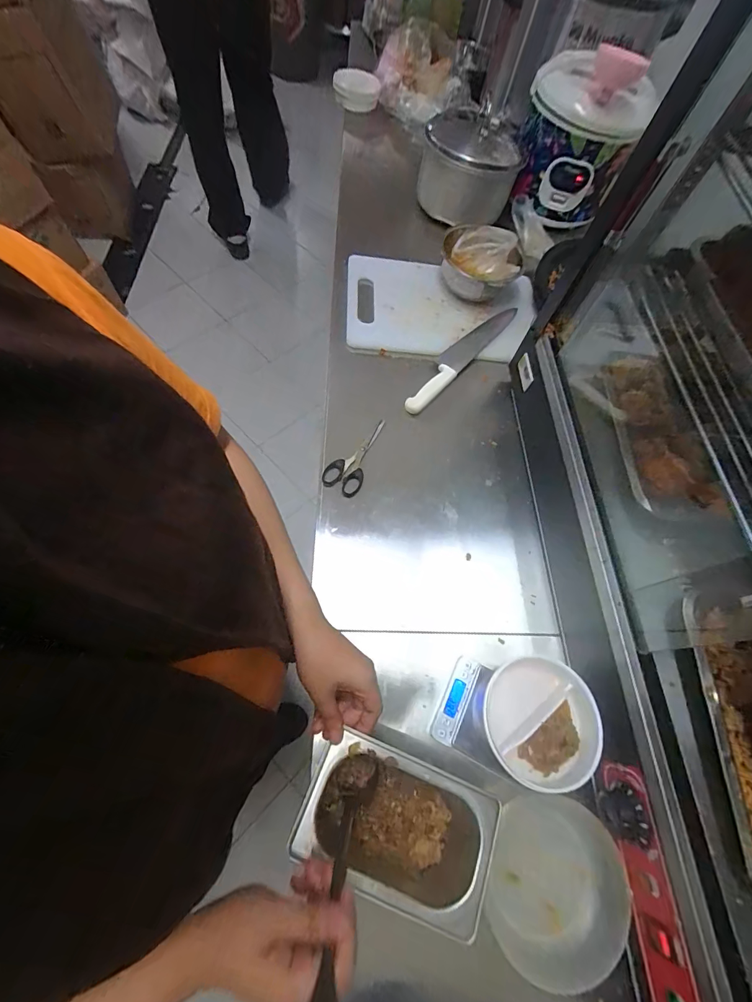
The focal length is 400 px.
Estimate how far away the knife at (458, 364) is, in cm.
75.5
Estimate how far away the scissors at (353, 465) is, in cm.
64.9
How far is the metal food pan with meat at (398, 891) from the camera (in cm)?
40.5
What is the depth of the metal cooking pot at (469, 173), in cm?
88.5
